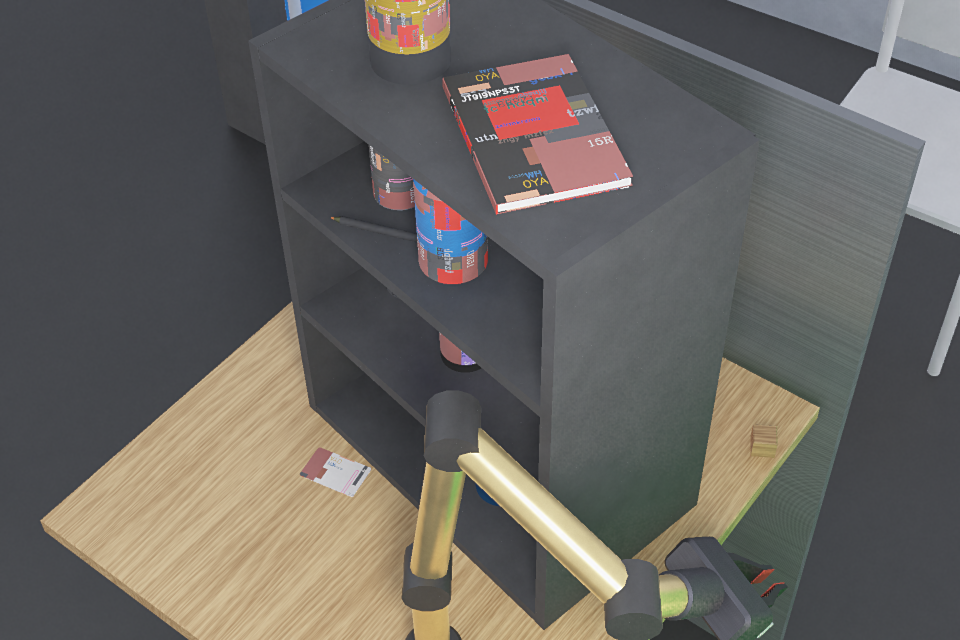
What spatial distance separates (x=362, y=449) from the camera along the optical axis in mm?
1957

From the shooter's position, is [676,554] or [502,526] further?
[502,526]

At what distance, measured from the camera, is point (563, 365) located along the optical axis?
55.62 inches

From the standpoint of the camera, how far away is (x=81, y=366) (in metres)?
3.282

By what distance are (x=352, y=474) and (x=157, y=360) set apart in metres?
1.466

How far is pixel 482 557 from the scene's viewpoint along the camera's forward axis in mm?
1835

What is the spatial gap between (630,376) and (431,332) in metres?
0.368

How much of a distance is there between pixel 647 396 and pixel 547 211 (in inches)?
12.81

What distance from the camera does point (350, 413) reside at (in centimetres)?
200.0

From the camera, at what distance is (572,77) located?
1.482 metres

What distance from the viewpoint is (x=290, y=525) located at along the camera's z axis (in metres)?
1.894

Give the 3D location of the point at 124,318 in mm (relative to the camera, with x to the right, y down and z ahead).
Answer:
(-855, -4, 3382)

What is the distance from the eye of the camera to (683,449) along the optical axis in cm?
176.0

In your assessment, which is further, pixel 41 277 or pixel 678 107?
pixel 41 277

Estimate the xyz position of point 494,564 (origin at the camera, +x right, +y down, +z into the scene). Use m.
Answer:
(0.019, 0.318, 1.828)

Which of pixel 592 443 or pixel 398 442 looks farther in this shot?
pixel 398 442

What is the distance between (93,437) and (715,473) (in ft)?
5.542
